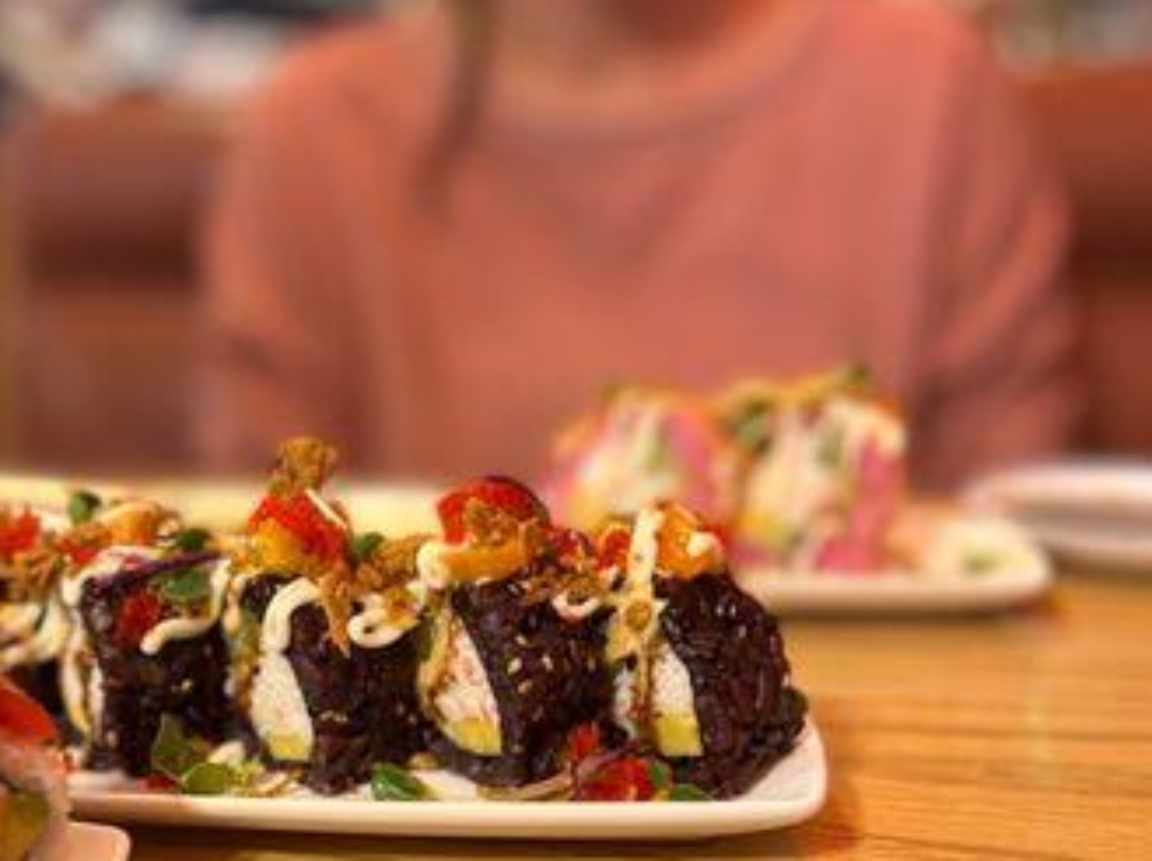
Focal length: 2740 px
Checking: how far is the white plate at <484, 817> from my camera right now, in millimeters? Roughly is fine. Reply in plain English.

About 462 millimetres.

